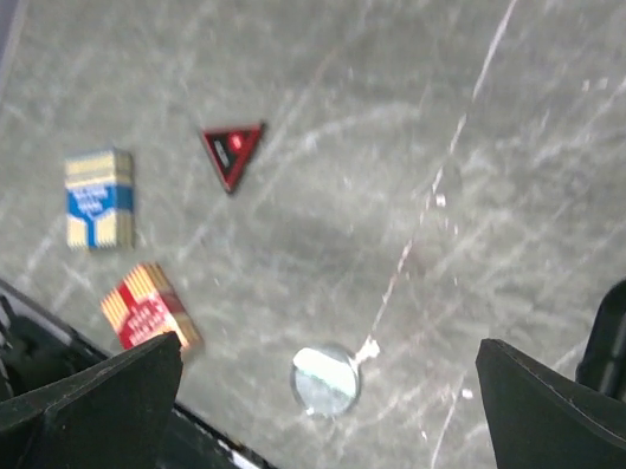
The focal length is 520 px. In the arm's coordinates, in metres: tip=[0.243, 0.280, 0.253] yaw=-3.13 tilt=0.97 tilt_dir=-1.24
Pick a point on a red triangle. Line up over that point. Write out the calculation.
Red triangle: pixel (231, 142)
Going straight down, the gripper lands at: (478, 315)
Offset right in the image: about -0.206 m
Offset up in the image: about 0.146 m
Image right, in the arm's axes = (cos(yaw), sin(yaw)) = (cos(-3.13), sin(-3.13)) = (-1.000, -0.012)
Image up, in the arm's axes = (-sin(yaw), cos(yaw)) = (0.012, -1.000)
Move = offset right * image right + offset up * image up = -0.206 * (-1.000, -0.012) + 0.146 * (0.012, -1.000) = (0.208, -0.144) m
Target = tip + move = (0.243, 0.280) + (0.208, -0.144) = (0.451, 0.136) m
Length of the move = sqrt(0.208^2 + (-0.144)^2) = 0.253 m
Lined up before moving (within 0.02 m)? 0.253 >= 0.02, so no
